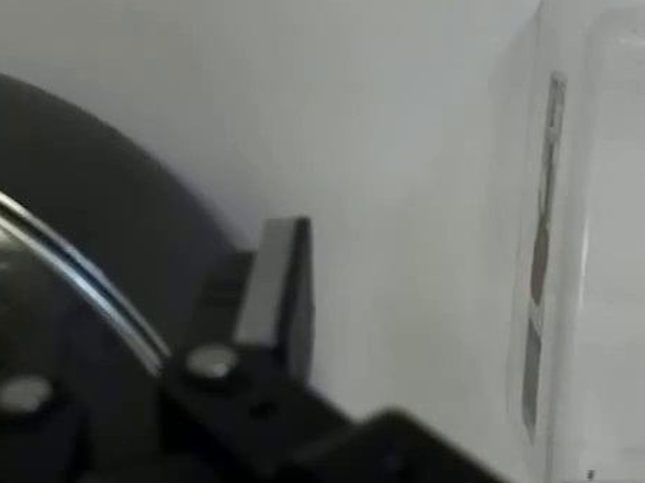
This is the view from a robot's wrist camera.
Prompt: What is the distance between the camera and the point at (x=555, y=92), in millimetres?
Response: 302 mm

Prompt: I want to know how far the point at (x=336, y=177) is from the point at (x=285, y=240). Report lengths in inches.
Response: 7 in

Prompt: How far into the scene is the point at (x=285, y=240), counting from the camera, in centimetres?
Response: 15 cm

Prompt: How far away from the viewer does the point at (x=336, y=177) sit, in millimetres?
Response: 318 mm

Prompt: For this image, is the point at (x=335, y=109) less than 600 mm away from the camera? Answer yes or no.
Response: yes

